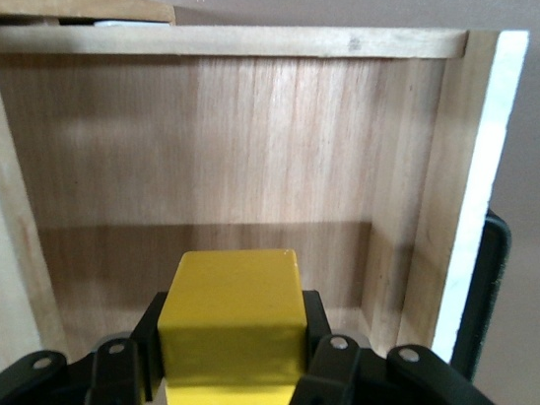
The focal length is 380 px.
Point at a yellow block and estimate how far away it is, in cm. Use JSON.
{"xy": [233, 318], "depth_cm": 13.0}
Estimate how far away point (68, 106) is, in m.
0.161
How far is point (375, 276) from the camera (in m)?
0.188
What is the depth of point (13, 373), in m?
0.101
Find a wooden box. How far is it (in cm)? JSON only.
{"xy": [342, 146], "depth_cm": 17.8}
